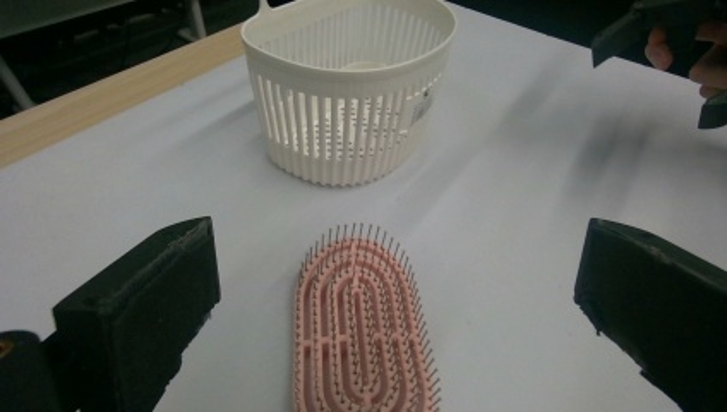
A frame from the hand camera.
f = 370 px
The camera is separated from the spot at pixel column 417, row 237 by 0.264m.
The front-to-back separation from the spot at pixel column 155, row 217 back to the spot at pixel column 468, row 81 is 0.158m.
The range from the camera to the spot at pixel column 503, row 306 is 0.232m.
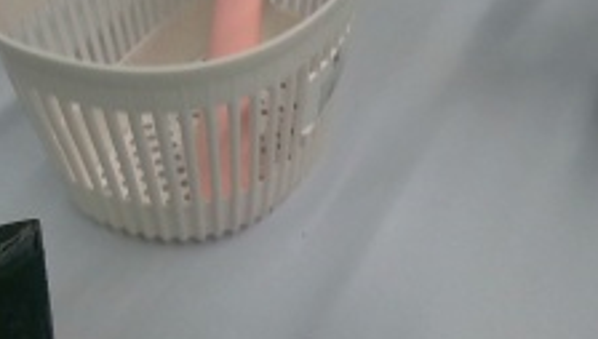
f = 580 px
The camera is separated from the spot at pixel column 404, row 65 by 0.344m.
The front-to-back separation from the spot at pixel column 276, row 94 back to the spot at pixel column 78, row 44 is 0.056m.
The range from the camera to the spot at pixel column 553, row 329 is 0.235m.
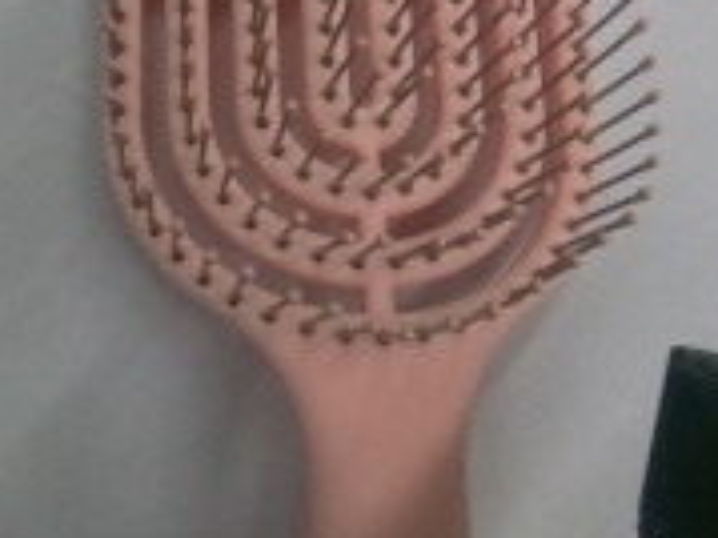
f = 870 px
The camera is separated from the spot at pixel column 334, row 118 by 0.121m.
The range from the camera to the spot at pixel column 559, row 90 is 0.134m.
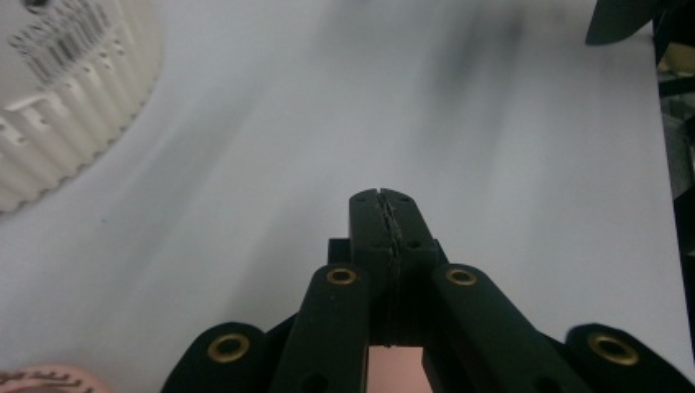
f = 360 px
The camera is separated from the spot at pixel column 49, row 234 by 0.137m.
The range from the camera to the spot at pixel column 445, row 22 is 0.232m.
